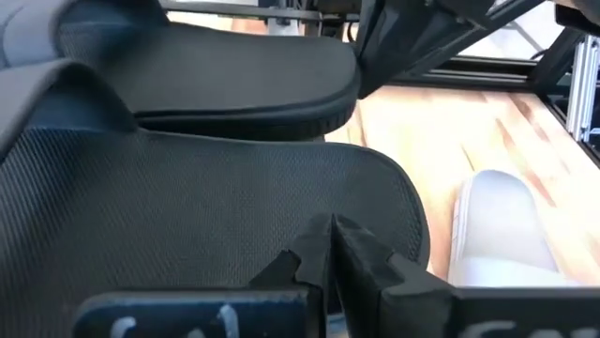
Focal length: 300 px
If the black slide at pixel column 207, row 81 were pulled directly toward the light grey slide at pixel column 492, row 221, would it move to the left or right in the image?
right
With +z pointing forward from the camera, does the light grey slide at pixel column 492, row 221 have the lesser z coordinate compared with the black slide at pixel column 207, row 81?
no
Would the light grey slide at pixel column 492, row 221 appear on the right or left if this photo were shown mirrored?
left
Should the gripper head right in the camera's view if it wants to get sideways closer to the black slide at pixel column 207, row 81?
no
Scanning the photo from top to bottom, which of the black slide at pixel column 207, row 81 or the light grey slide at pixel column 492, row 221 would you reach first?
the black slide
